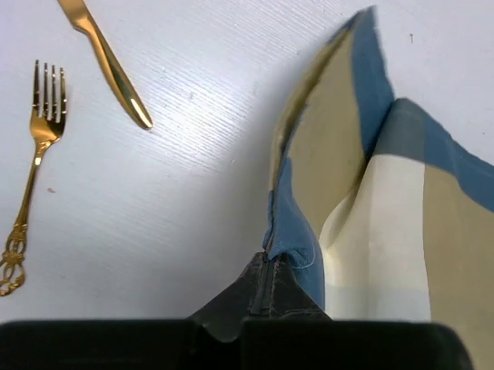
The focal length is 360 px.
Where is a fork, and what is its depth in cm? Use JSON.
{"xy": [47, 129], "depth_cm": 31.0}
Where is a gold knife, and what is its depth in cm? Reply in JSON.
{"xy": [118, 85], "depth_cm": 32.2}
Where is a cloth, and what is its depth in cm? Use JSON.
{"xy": [396, 226], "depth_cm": 37.4}
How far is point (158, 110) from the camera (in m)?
0.335
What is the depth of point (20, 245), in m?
0.312
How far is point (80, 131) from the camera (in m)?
0.318
